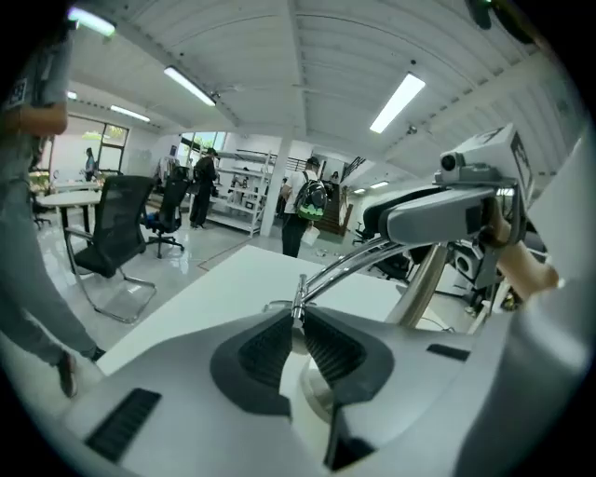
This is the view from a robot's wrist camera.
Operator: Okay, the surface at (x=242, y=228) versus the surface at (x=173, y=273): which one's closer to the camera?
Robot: the surface at (x=173, y=273)
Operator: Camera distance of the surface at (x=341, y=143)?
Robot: 2.99 metres
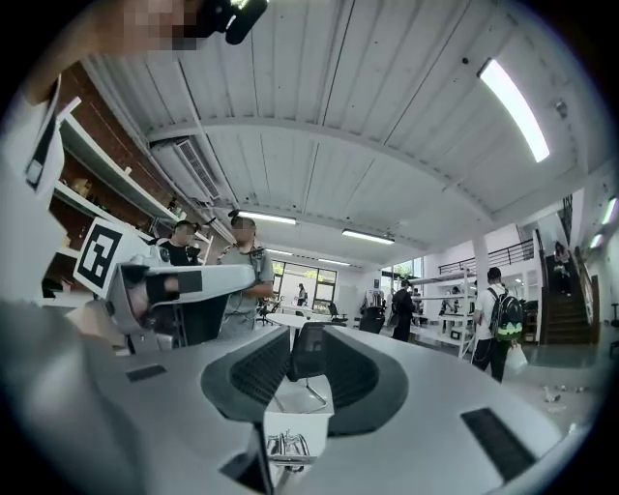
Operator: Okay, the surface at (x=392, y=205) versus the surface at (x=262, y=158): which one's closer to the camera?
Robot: the surface at (x=262, y=158)
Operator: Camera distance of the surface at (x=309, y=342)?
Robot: 1.21 metres
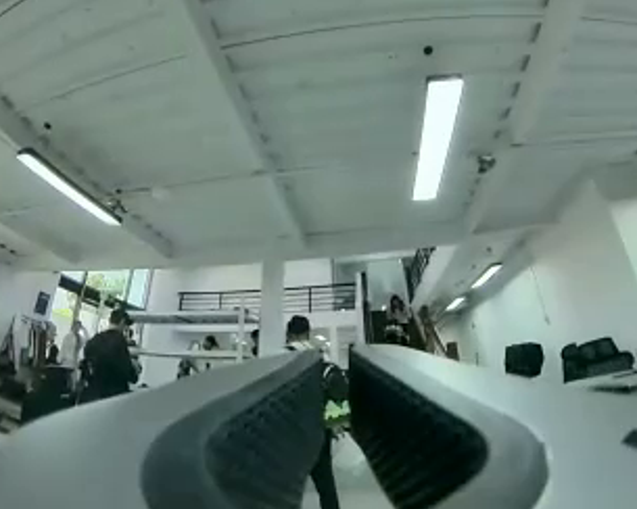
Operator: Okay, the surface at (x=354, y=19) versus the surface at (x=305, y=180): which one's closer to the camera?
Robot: the surface at (x=354, y=19)
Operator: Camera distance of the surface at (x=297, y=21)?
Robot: 1.42 metres
